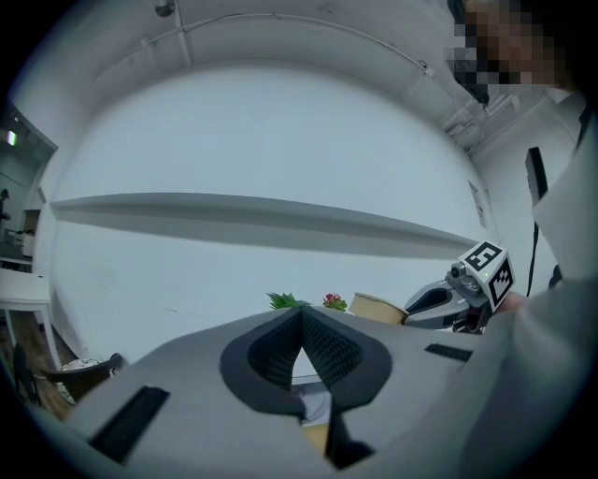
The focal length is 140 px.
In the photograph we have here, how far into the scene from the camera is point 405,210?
0.611 metres

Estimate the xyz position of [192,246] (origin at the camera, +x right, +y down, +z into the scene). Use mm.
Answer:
(-482, 33, 547)

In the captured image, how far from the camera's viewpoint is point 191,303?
50.3 cm

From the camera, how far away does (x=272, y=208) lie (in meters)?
0.569

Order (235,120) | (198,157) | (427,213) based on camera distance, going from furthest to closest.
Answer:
(427,213) → (235,120) → (198,157)

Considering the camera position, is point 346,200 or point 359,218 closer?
point 346,200

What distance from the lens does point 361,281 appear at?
2.196ft

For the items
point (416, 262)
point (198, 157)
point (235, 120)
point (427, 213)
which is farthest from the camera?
point (416, 262)

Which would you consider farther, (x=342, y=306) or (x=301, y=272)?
(x=301, y=272)

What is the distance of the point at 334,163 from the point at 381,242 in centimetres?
49.7

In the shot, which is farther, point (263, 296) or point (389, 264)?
point (389, 264)

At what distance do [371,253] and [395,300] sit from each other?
33.7cm

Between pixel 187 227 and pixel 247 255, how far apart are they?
0.322 metres

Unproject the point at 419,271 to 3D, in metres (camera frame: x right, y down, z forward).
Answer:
(0.791, 0.217, 0.763)

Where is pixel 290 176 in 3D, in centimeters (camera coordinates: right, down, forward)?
(-3.9, -24.6, 52.3)

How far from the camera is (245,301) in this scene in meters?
0.554

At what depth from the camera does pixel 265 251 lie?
23.88 inches

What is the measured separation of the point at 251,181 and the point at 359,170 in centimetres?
48.2

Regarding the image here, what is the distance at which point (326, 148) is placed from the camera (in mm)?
589

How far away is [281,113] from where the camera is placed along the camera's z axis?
0.594 meters

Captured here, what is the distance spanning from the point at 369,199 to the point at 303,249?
14.60 inches

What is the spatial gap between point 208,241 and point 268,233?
274mm

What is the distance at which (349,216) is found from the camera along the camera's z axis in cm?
61.1
